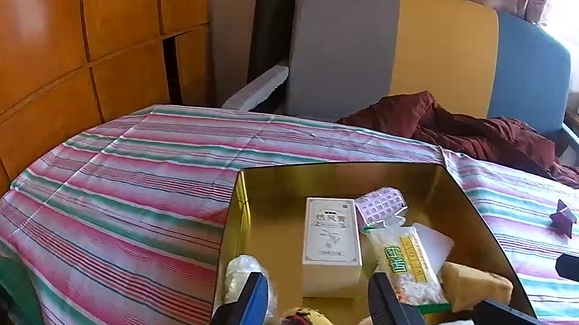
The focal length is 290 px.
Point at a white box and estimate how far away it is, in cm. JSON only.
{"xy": [332, 261], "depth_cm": 24.1}
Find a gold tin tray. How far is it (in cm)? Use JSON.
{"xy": [265, 225], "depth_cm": 34.5}
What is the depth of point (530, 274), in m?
0.287
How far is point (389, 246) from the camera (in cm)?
26.9
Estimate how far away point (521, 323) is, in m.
0.095
